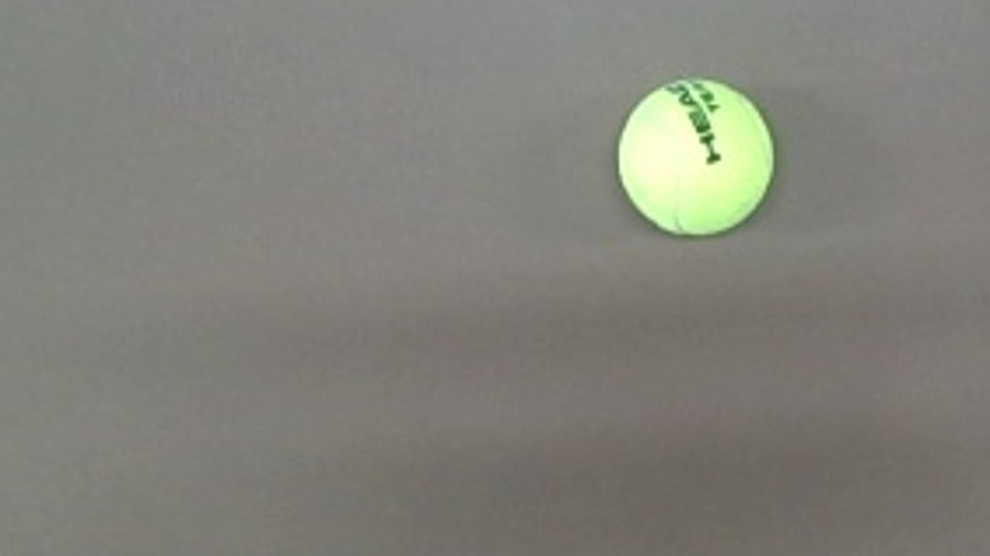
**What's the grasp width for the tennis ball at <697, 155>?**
6.3 centimeters.

